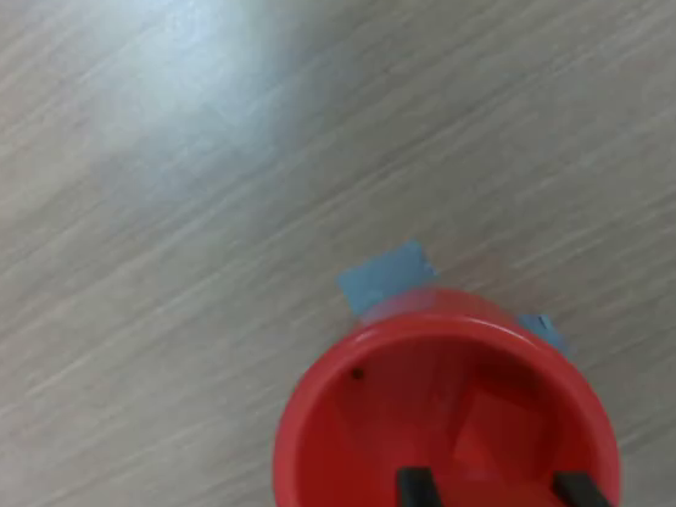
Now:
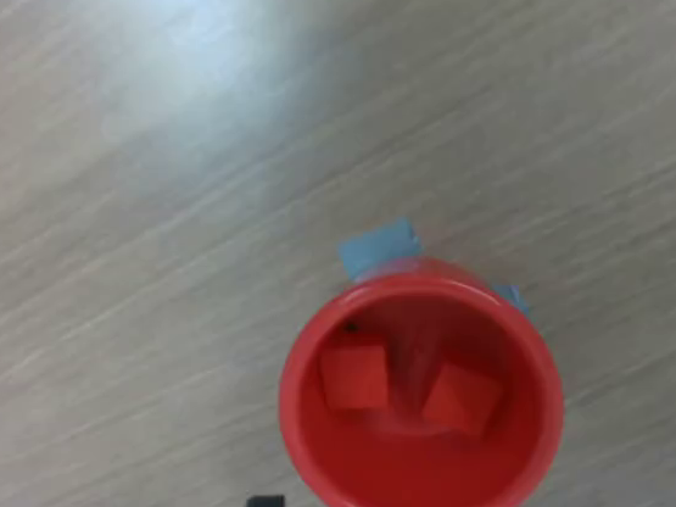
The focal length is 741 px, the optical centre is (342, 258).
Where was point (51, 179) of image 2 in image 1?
[12, 212]
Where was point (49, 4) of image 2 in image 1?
[3, 15]
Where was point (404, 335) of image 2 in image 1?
[420, 376]
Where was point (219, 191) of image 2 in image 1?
[202, 218]
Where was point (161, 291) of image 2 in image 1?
[139, 335]
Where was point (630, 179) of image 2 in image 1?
[675, 186]
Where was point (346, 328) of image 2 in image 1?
[352, 370]
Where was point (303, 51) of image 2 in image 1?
[291, 55]
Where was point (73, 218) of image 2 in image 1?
[38, 255]
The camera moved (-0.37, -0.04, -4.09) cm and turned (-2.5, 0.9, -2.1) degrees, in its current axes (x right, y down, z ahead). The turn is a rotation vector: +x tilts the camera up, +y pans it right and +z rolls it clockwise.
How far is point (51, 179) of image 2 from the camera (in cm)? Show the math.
Match in image 1: (12, 212)
Lens distortion: small
Corrected for the turn = (12, 212) rotated by (2.5, -0.9, 2.1) degrees = (-1, 167)
Disparity in x = -1 - 51 = -52 px
Pixels from centre = -1 - 342 = -343 px
Depth = (focal length * move right - pixels from centre * move ahead) / disparity = (741 * (-0.37) - (-343) * (-4.09)) / (-52) = (-274.17 - 1402.87) / (-52) = -1677.04 / (-52) = 32.3 cm
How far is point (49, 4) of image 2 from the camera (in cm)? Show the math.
Match in image 1: (3, 15)
Lens distortion: small
Corrected for the turn = (3, 15) rotated by (2.5, -0.9, 2.1) degrees = (-7, -36)
Disparity in x = -7 - 49 = -56 px
Pixels from centre = -7 - 342 = -349 px
Depth = (focal length * move right - pixels from centre * move ahead) / disparity = (741 * (-0.37) - (-349) * (-4.09)) / (-56) = (-274.17 - 1427.41) / (-56) = -1701.58 / (-56) = 30.4 cm
